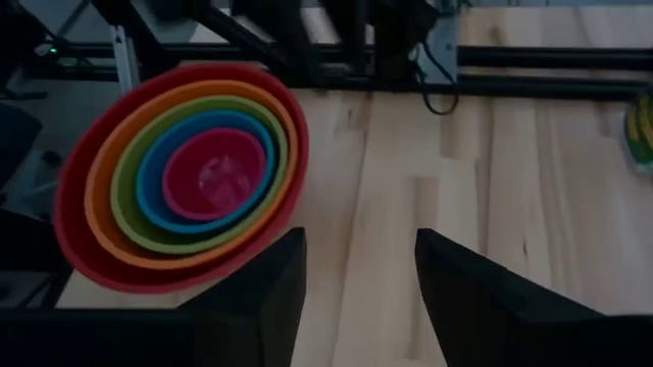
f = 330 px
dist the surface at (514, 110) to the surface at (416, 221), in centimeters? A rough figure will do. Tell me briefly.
My estimate is 21 cm.
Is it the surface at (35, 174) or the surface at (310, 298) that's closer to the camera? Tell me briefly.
The surface at (310, 298) is closer.
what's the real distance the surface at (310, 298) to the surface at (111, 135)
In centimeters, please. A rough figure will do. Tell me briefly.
Just about 28 cm.
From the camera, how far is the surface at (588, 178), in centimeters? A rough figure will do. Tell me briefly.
37 cm, roughly.
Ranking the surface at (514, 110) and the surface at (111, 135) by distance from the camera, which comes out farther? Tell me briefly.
I think the surface at (514, 110).
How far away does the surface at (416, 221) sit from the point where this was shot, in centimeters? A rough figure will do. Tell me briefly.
The depth is 38 cm.
